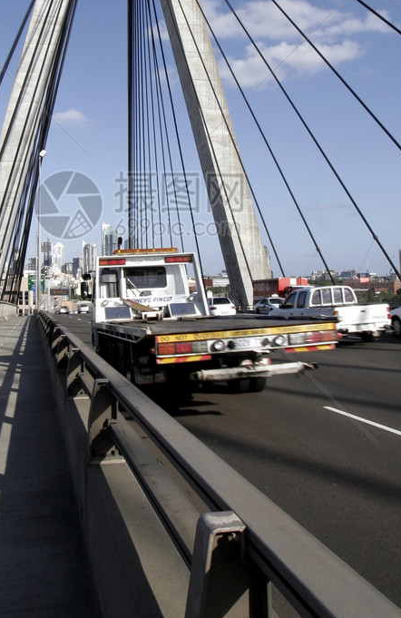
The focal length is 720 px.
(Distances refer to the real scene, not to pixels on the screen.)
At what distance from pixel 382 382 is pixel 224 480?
10.9 meters

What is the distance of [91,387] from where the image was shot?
18.0 feet

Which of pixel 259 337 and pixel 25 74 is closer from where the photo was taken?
pixel 259 337

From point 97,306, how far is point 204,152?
30.7 ft

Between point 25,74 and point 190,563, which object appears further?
point 25,74

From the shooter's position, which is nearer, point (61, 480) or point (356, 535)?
point (356, 535)

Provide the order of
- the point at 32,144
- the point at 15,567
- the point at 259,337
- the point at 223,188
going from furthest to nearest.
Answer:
the point at 32,144 → the point at 223,188 → the point at 259,337 → the point at 15,567

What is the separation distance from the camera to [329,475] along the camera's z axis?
680cm

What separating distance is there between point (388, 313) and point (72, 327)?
1889 centimetres

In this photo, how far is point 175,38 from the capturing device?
73.8 ft

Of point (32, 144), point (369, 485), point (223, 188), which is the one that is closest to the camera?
point (369, 485)

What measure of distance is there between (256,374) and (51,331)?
763 centimetres

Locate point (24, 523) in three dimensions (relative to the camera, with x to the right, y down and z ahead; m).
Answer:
(-1.34, 1.59, 5.61)

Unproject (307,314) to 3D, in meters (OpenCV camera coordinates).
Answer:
(3.20, 0.10, 22.39)

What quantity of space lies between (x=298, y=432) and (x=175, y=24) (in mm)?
17133

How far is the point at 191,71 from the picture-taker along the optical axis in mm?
21811

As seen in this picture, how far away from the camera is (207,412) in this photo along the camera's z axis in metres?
10.6

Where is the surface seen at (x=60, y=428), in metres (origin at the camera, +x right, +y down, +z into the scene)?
(-1.76, 1.47, 9.17)

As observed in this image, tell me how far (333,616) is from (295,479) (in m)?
5.23

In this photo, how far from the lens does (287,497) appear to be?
608 cm

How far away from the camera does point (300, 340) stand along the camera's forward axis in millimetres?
9633

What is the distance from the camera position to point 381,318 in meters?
21.1

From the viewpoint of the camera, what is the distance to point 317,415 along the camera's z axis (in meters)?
9.99
